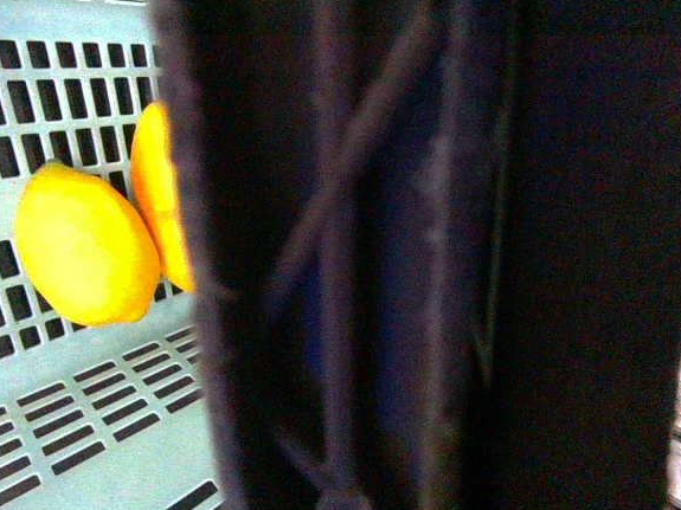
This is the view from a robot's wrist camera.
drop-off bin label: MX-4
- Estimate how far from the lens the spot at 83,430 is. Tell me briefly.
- 24.5 centimeters or so.
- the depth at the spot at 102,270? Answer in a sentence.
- I'd say 24.5 centimeters.
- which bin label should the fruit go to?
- it should go to the bin labelled MX-4.
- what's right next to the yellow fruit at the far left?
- another yellow-orange fruit is right beside it, partly hidden by the dark object in front.
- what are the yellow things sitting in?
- they're in a pale plastic basket or crate.
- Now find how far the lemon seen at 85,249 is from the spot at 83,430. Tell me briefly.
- Estimated: 9.5 centimeters.
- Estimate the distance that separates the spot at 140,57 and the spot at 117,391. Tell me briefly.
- About 19.1 centimeters apart.
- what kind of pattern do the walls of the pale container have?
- a grid of slots
